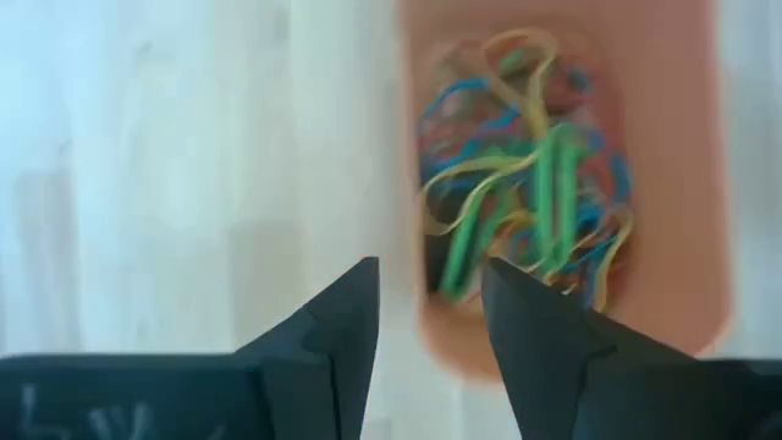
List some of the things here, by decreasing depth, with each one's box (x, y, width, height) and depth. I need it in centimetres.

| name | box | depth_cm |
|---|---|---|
| blue rubber band | [420, 78, 68, 42] | 24.0 |
| green rubber band | [499, 49, 25, 26] | 23.8 |
| blue rubber band | [567, 67, 24, 26] | 23.3 |
| blue rubber band | [585, 128, 21, 25] | 23.2 |
| green rubber band | [439, 188, 74, 113] | 23.2 |
| blue rubber band | [610, 154, 22, 49] | 22.8 |
| green rubber band | [555, 136, 27, 134] | 22.8 |
| blue rubber band | [435, 109, 84, 63] | 22.7 |
| blue rubber band | [433, 170, 96, 21] | 22.6 |
| blue rubber band | [577, 205, 27, 24] | 22.6 |
| green rubber band | [534, 128, 24, 145] | 22.5 |
| blue rubber band | [583, 259, 16, 50] | 22.5 |
| orange plastic bin | [401, 0, 330, 379] | 19.6 |

